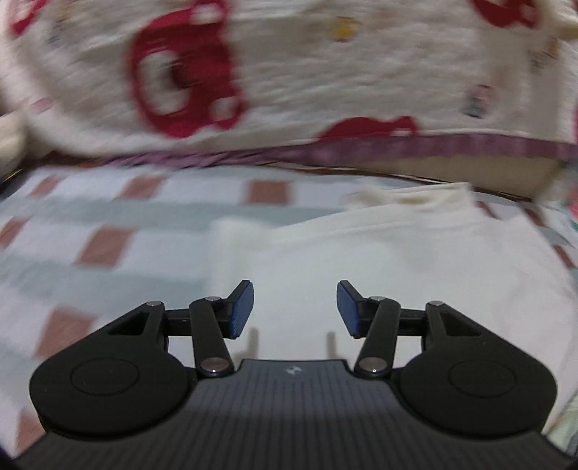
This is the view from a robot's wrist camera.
the point at (192, 324) depth value (inches): 3.2
the point at (74, 268) vs the puffy quilted blanket seen at (289, 72) farther: puffy quilted blanket seen at (289, 72)
range to the point at (310, 132) (inches): 16.8
estimated depth of the point at (396, 323) (inches): 3.3
the point at (123, 118) observed depth (inches): 15.7
3D distance between the point at (123, 118) and the puffy quilted blanket seen at (289, 72) (inches): 12.2
depth separation the point at (283, 335) to the point at (132, 257) (inches): 2.3
true distance the point at (396, 323) to the point at (310, 132) (inches): 15.4
